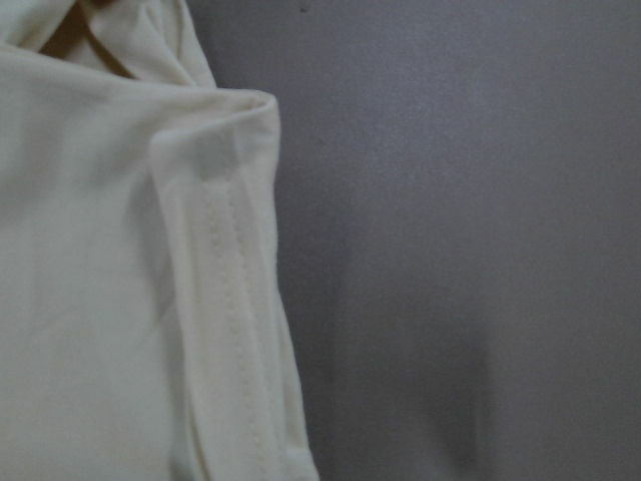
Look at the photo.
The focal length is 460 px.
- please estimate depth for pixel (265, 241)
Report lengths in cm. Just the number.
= 14.0
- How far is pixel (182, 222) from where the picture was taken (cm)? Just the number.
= 13.8
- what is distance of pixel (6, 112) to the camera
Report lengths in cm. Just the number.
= 13.9
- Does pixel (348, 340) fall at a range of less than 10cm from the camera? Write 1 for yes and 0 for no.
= 0
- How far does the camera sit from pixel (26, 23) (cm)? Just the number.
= 14.4
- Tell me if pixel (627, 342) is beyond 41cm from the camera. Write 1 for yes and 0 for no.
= 0
